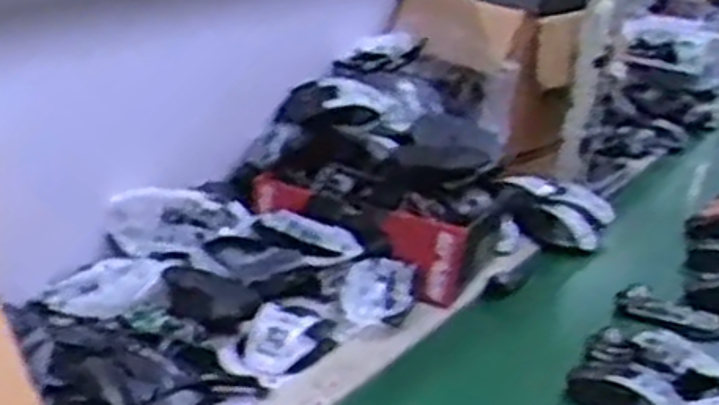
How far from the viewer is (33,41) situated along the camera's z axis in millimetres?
1258

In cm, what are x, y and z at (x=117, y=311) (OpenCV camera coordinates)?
(-22.1, 9.9, 97.6)

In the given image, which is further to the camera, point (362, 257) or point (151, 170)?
point (151, 170)

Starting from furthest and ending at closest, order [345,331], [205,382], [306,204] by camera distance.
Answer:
1. [306,204]
2. [345,331]
3. [205,382]

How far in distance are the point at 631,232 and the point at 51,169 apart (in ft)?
2.517

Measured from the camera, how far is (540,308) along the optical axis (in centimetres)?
116.7

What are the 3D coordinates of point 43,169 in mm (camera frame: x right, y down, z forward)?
(-428, -45, 1447)

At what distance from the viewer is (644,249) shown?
1.383 metres

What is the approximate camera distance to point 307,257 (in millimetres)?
1070

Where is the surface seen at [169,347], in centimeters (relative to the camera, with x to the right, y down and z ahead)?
(-16.1, 12.2, 90.5)

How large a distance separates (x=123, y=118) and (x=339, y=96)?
0.335m

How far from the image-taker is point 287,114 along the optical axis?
1.223 meters

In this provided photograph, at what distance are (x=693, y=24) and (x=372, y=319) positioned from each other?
1.375m

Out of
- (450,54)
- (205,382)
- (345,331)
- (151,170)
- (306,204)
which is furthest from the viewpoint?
(151,170)

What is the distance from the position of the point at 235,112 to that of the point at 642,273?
0.554m

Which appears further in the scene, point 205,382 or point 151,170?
point 151,170

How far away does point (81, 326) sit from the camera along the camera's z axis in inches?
37.75

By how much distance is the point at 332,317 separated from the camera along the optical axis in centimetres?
102.7

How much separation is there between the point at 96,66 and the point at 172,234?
13.43 inches

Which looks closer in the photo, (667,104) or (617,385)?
(617,385)

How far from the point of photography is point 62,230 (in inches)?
60.02

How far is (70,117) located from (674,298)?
766 mm

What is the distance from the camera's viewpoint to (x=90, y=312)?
970mm
